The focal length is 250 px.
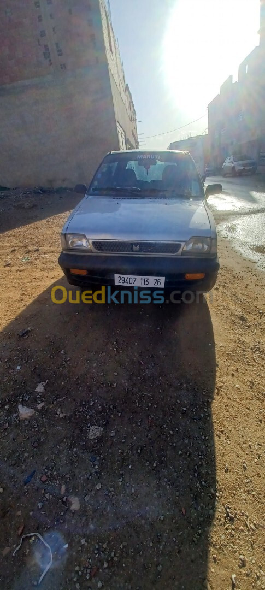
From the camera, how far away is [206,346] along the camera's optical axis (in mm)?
2373

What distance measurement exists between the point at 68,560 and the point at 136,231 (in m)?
2.13

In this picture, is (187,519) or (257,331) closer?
(187,519)

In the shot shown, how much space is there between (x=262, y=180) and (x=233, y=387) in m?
16.4

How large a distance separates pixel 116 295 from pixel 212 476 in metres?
1.86

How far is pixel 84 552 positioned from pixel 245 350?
73.0 inches

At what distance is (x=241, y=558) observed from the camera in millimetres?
1172

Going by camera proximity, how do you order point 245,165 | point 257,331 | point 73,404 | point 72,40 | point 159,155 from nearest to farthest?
point 73,404
point 257,331
point 159,155
point 72,40
point 245,165

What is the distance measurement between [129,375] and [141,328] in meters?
0.61

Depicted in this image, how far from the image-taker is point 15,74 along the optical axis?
33.6ft

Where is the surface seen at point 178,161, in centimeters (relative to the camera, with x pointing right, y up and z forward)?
(61, 177, 339)

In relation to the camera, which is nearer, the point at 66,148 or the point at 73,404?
the point at 73,404

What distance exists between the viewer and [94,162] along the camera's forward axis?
36.3 ft

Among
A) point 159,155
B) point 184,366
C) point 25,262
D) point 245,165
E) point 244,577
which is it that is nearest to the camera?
point 244,577

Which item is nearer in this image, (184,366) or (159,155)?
(184,366)

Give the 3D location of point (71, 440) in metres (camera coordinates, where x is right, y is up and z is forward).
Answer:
(-0.39, -0.92, 1.61)

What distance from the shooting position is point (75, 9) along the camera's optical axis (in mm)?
9461

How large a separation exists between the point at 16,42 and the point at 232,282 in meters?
13.1

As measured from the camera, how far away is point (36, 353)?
2.26 metres

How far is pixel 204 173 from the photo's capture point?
16547 millimetres

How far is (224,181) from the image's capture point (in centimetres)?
1622

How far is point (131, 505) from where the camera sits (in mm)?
1316

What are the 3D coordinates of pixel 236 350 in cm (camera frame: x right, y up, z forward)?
(96, -52, 234)
